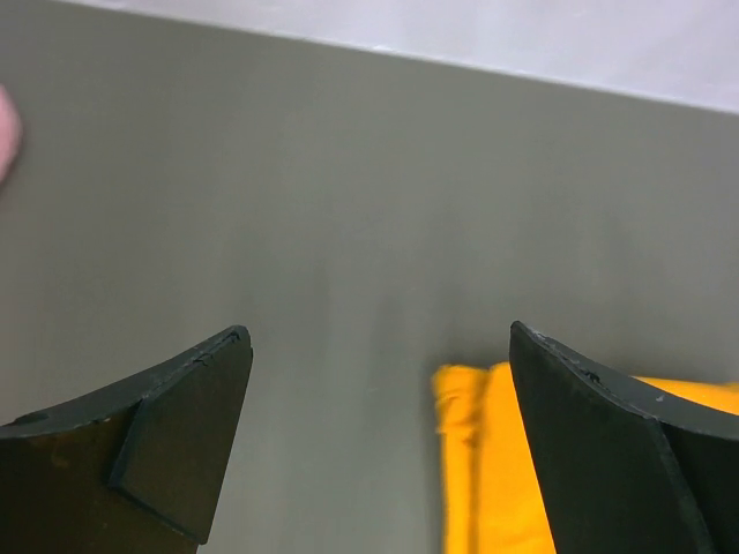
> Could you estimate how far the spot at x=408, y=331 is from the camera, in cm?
The depth is 30.0 centimeters.
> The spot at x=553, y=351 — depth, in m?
The camera is 0.114 meters from the spot at x=553, y=351.
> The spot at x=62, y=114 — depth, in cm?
Depth: 31.0 centimeters.
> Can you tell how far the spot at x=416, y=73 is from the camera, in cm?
The camera is 35.8 centimeters from the spot at x=416, y=73.
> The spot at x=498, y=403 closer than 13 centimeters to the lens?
no
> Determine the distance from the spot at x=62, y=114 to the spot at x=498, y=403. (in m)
It's about 0.346 meters.
